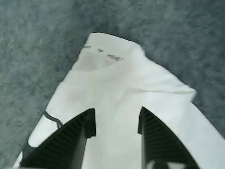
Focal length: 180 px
Q: Find the depth of the spot at pixel (218, 42). Report lengths in cm.
A: 20.7 centimetres
Q: what depth is the spot at pixel (120, 120) at
Report lengths in cm.
A: 20.6 centimetres
Q: I want to know how far the white shirt seen at (118, 86) is from the camera. Report lengths in cm.
A: 19.7 centimetres
